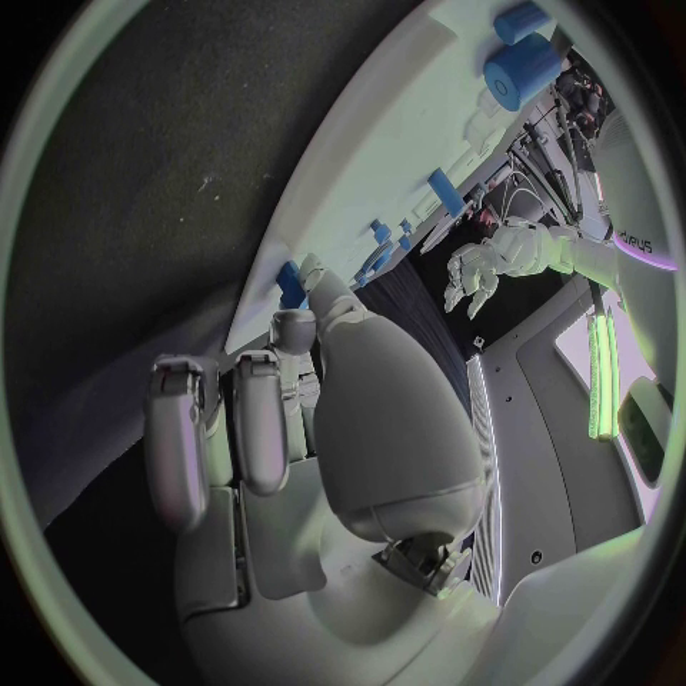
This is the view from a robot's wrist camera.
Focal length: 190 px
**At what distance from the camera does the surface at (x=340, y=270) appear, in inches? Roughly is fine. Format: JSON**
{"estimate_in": 9}

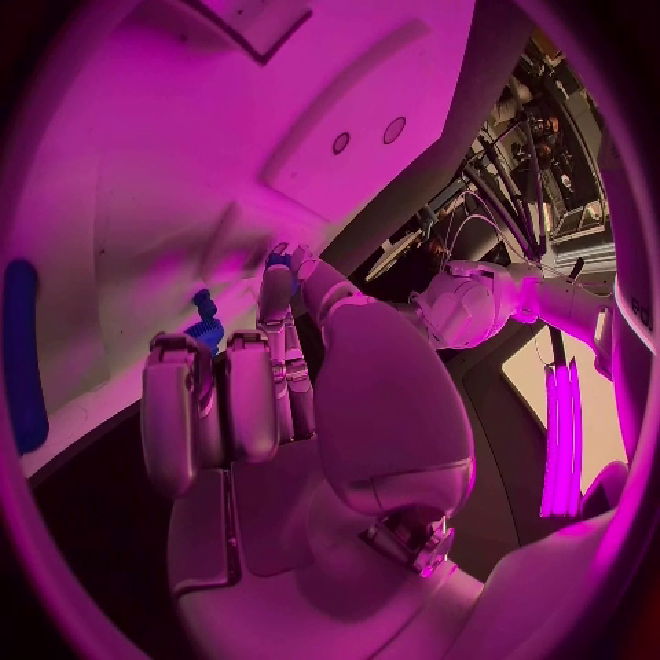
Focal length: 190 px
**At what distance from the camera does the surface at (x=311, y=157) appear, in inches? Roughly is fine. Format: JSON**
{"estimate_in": 3}

